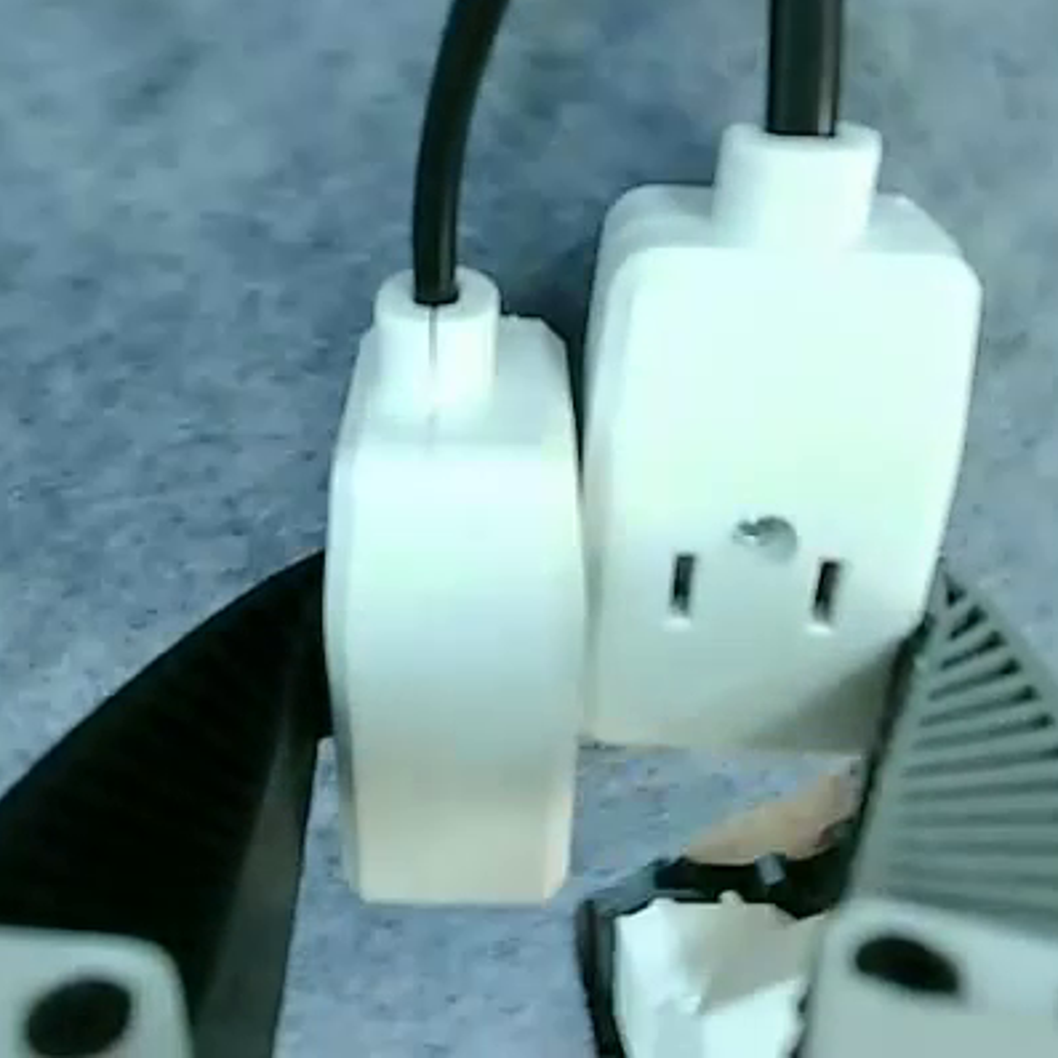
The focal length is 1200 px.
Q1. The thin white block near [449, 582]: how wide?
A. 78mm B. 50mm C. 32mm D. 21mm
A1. D

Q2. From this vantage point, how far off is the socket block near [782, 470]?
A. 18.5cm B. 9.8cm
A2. B

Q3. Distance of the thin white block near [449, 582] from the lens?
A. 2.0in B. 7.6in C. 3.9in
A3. C

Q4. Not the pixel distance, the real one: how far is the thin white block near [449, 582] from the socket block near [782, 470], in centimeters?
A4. 2.9cm

